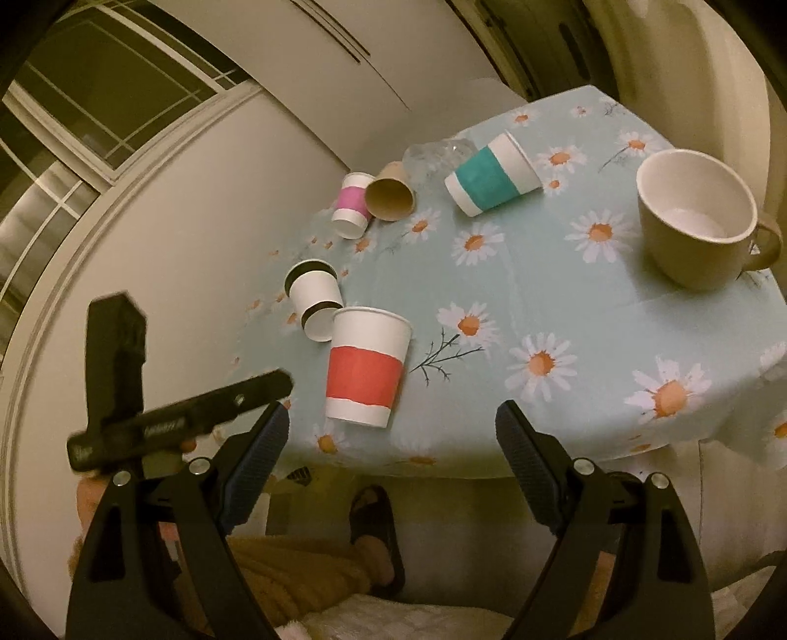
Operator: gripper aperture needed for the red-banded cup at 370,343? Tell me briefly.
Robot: A grasp on the red-banded cup at 370,343 requires a jaw opening of about 6.2 centimeters.
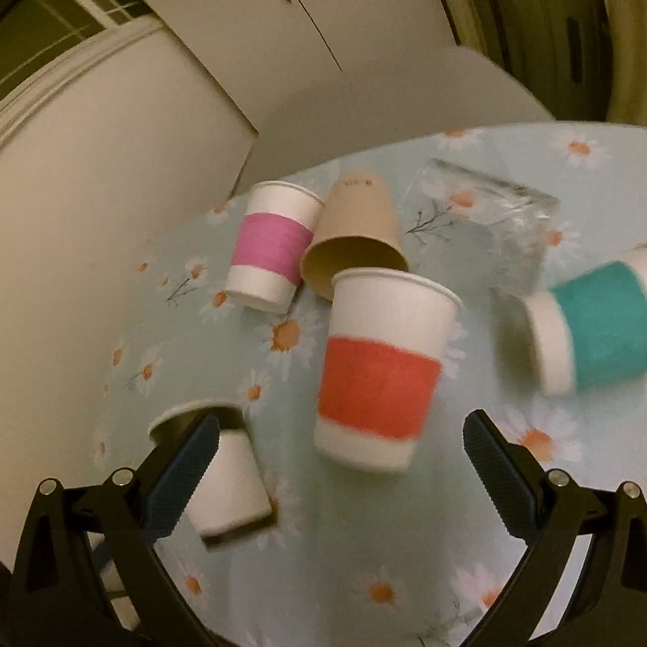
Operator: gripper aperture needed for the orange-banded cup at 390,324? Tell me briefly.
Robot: A grasp on the orange-banded cup at 390,324 requires a jaw opening of about 5.7 centimeters.
